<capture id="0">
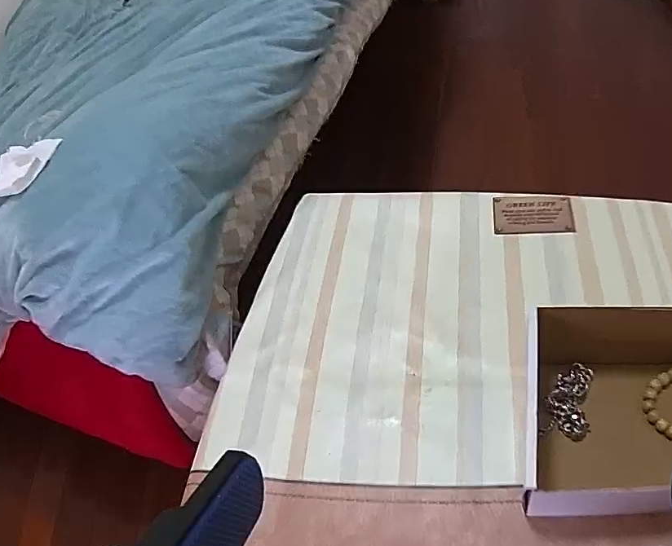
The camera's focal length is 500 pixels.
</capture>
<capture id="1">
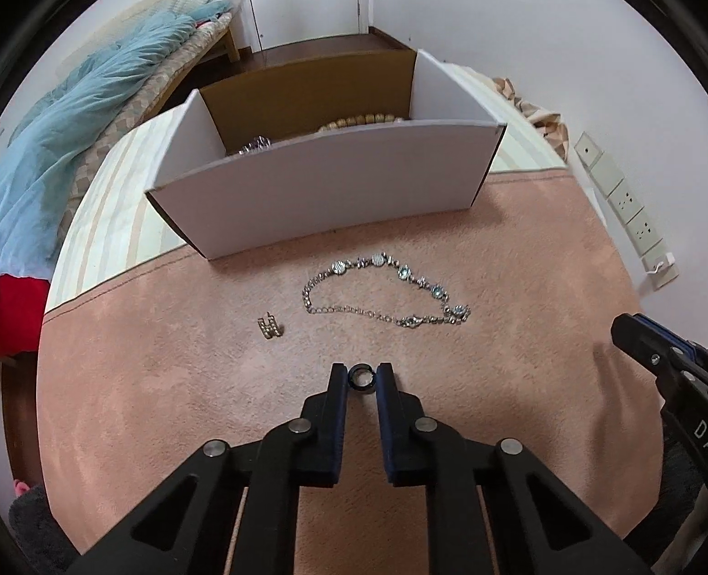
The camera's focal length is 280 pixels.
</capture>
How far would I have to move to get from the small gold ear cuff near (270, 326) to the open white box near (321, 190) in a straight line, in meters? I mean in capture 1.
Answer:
0.075
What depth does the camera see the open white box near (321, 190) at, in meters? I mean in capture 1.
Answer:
0.135
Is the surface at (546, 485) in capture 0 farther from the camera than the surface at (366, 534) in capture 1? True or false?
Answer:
True.
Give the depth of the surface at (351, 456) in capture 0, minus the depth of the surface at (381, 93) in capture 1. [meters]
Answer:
0.149
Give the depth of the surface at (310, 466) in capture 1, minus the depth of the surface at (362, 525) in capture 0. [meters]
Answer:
-0.245
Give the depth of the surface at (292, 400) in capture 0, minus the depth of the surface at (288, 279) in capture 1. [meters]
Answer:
0.228
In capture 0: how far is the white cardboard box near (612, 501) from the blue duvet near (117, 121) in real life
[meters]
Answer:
0.528
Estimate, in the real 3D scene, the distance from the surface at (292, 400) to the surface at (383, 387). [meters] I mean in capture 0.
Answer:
0.074
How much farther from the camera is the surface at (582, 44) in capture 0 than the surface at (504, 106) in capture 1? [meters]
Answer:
1.284
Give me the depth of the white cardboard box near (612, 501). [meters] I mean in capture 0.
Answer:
0.225
